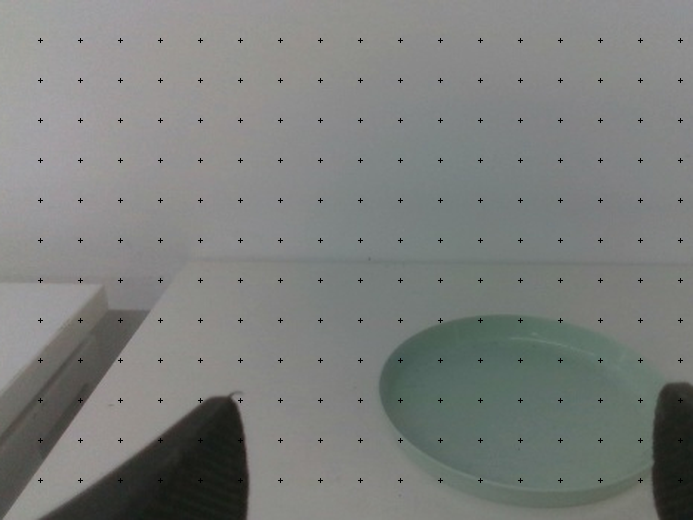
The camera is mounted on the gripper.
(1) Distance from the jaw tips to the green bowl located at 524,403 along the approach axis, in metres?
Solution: Roughly 0.279 m.
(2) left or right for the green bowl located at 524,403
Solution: Right.
